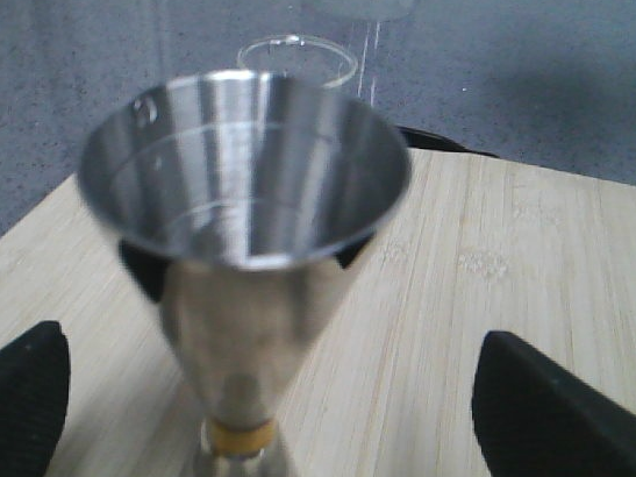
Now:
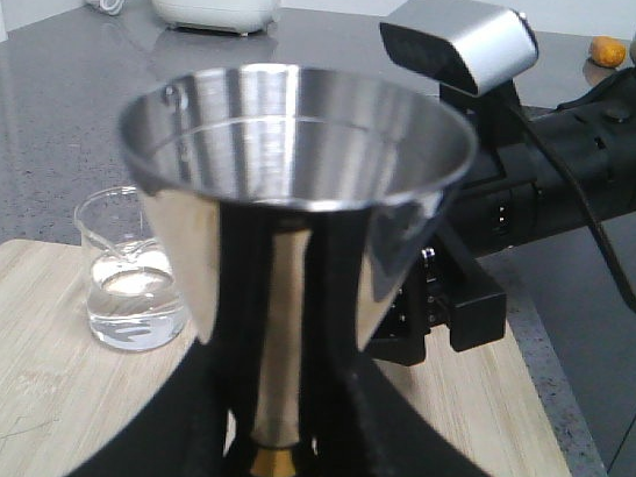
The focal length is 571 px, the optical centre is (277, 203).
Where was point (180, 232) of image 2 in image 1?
moved
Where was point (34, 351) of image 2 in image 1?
hidden
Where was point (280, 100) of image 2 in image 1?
moved
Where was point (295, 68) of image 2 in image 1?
moved
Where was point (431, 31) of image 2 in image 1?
out of view
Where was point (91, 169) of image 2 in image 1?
[239, 36]
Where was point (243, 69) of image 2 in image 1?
moved
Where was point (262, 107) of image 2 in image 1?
moved
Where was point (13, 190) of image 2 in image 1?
[167, 50]
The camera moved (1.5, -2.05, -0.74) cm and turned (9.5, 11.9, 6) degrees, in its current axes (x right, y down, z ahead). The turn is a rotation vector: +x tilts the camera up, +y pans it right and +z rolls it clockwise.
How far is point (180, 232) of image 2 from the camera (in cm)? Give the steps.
Match in image 1: it moved, so can't triangulate
Estimated depth ~ 6.6 cm
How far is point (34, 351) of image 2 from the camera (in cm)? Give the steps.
Match in image 1: hidden, so can't triangulate
Estimated depth ~ 25.3 cm
